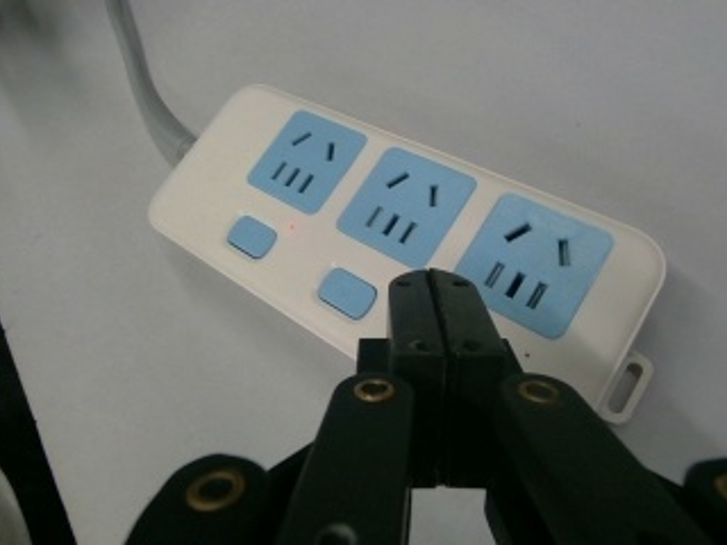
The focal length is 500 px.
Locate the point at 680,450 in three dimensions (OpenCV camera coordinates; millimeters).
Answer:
(87, 49, 132)

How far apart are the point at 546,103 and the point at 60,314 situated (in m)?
0.22

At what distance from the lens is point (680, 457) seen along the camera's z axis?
131mm

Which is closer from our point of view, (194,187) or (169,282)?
(194,187)

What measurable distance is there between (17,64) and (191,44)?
0.13m

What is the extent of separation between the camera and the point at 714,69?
168 millimetres

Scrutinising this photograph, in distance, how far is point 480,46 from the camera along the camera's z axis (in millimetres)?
204

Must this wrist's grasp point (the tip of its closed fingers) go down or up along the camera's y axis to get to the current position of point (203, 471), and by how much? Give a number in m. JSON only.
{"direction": "down", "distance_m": 0.016}

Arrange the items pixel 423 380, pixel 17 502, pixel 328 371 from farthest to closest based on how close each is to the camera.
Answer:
pixel 17 502 → pixel 328 371 → pixel 423 380

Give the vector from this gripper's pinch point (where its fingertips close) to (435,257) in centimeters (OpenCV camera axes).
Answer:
(0.9, -1.1, 3.2)

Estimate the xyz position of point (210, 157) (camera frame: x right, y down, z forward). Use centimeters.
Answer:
(-5.8, -4.3, 18.7)

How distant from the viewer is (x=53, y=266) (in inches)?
9.18

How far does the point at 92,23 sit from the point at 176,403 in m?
0.25

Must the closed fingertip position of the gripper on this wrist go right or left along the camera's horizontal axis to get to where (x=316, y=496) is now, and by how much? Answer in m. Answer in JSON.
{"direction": "left", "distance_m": 0.017}

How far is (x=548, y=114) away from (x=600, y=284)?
84 mm

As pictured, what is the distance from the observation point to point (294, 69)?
233 millimetres

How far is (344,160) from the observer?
167 mm

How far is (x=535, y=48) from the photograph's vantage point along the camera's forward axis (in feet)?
0.64

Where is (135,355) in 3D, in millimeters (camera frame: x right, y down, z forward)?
(-91, 33, 200)

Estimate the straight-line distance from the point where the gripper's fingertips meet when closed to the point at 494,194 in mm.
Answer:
52

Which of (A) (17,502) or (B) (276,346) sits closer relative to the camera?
(B) (276,346)

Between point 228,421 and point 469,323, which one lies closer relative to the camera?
point 469,323

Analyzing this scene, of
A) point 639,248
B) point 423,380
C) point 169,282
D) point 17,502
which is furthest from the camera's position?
point 17,502

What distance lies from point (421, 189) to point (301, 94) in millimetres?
102

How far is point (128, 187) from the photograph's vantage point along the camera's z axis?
0.780ft

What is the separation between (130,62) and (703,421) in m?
0.30

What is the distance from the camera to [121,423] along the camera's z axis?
19.0 cm
